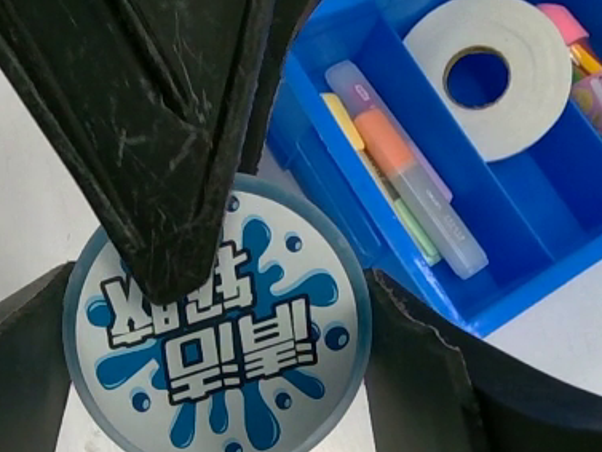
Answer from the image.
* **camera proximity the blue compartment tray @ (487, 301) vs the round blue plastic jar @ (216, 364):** The round blue plastic jar.
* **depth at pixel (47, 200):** 0.35 m.
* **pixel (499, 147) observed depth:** 0.40 m.
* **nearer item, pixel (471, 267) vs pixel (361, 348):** Pixel (361, 348).
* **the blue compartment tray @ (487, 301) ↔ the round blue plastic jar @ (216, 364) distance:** 0.24 m.
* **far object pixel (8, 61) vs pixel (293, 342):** Pixel (293, 342).
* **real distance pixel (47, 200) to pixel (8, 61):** 0.27 m.
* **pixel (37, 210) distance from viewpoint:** 0.35 m.
